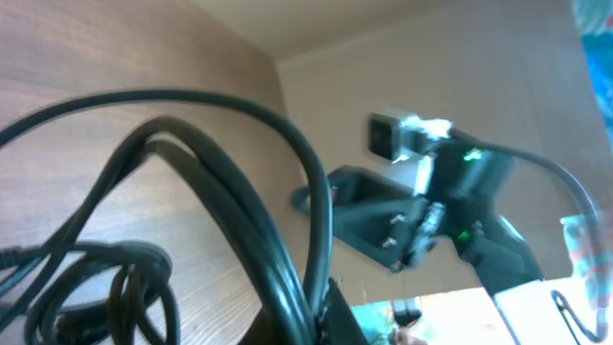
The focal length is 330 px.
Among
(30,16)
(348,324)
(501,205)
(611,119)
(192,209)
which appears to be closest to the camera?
(348,324)

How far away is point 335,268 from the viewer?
1.003 meters

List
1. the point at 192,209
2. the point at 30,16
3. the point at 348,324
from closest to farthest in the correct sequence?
1. the point at 348,324
2. the point at 30,16
3. the point at 192,209

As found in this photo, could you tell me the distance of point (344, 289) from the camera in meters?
1.000

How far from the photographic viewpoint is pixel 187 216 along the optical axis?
0.494 m

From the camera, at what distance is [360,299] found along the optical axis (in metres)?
0.989

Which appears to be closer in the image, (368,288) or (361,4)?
(361,4)

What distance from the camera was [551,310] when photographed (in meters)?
0.338

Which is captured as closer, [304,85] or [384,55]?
[384,55]

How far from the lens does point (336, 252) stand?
39.32 inches

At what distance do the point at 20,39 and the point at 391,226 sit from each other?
0.394 metres

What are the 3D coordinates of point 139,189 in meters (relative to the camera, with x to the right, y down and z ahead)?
(-0.211, 0.022, 0.420)

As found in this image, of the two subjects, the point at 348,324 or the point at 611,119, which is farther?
the point at 611,119

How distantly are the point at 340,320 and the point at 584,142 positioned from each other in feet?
3.306

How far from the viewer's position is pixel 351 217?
254 millimetres

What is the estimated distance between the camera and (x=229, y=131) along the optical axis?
26.40 inches

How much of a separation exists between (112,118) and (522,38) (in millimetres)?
937

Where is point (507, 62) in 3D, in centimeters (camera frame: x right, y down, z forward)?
(52.0, -28.5, 85.0)

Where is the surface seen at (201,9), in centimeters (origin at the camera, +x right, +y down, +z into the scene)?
(-21.3, -33.1, 67.6)

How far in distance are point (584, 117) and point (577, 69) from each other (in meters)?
0.119

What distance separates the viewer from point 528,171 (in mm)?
849

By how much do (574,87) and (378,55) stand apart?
19.29 inches

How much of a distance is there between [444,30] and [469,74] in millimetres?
139
